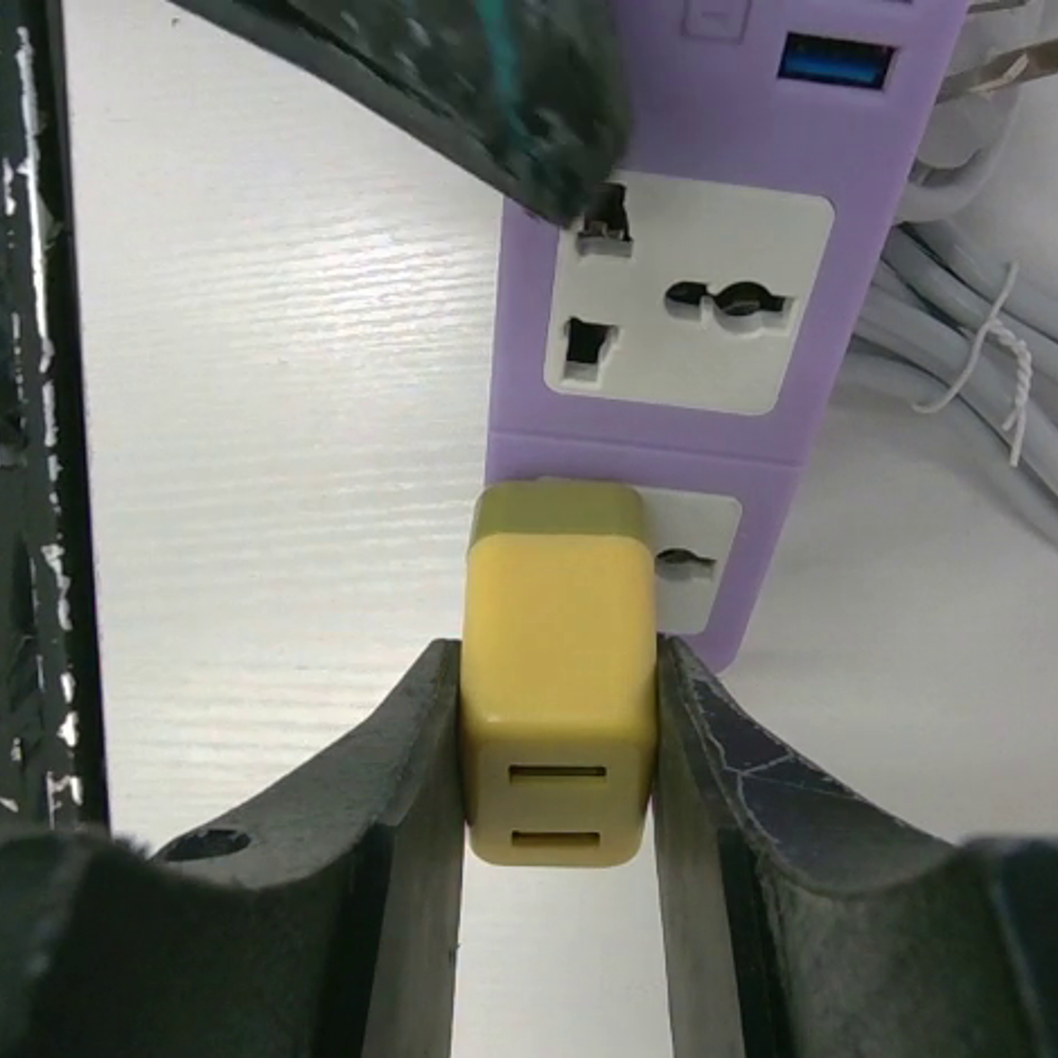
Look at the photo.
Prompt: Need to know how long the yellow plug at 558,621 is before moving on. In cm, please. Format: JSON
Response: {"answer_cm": 5.4}

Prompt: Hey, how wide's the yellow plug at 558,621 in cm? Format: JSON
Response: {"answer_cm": 2.4}

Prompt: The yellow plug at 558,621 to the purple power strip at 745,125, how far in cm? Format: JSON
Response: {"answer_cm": 6.4}

